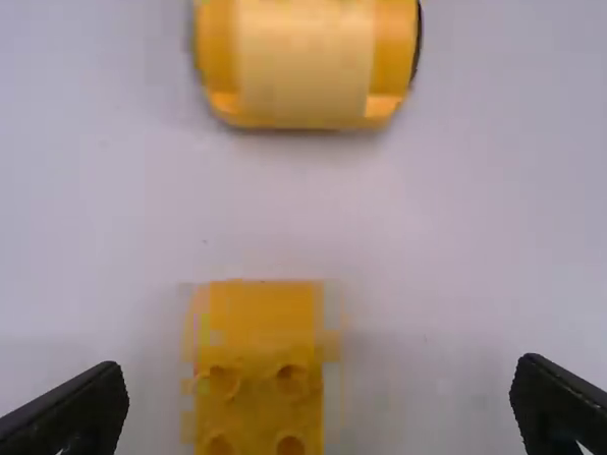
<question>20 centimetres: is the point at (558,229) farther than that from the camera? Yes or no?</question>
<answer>No.</answer>
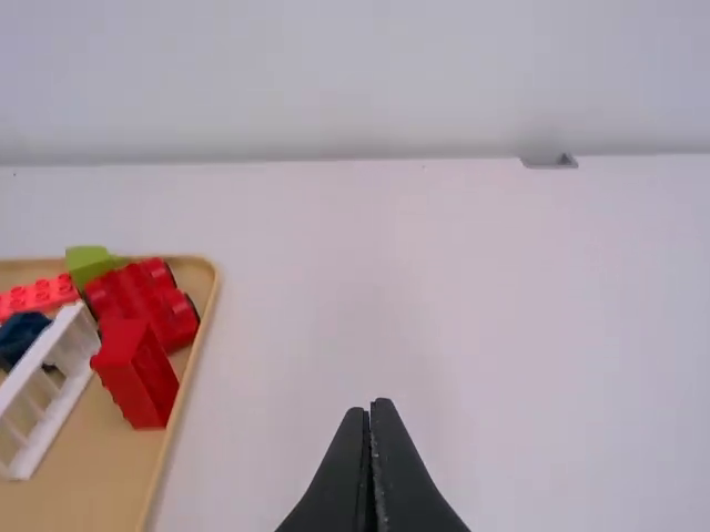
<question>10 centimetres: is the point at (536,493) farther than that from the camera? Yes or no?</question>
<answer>Yes.</answer>
